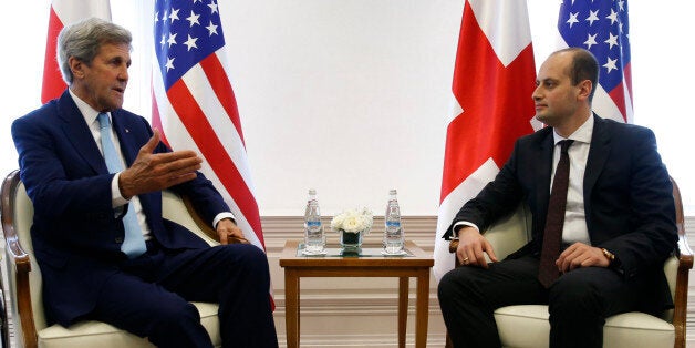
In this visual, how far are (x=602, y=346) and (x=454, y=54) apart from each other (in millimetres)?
2060

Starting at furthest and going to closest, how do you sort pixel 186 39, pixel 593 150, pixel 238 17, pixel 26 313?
pixel 238 17
pixel 186 39
pixel 593 150
pixel 26 313

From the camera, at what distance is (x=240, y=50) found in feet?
12.1

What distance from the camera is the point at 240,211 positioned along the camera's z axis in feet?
10.1

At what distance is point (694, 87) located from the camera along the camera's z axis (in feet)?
13.3

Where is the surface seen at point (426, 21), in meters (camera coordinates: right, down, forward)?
(0.47, -0.90, 3.73)

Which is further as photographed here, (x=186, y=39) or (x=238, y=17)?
(x=238, y=17)

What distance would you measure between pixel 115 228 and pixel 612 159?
1.92 metres

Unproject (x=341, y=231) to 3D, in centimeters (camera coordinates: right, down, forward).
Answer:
(-3, 26, 290)

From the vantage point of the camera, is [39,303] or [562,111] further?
[562,111]

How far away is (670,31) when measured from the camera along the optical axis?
4.01 meters

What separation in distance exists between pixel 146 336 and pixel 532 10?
2.94 m

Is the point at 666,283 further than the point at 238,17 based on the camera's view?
No

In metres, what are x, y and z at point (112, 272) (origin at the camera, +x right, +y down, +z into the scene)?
(-0.83, 0.34, 2.22)

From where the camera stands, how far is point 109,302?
2096 millimetres

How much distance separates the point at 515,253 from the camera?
2699mm

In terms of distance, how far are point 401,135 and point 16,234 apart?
2166 mm

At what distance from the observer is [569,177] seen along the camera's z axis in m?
2.60

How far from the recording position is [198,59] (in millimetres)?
3045

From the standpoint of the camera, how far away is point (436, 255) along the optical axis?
3182 millimetres

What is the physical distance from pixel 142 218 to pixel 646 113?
3.16 meters

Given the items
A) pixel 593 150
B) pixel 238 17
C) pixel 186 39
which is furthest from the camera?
pixel 238 17

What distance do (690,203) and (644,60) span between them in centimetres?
96
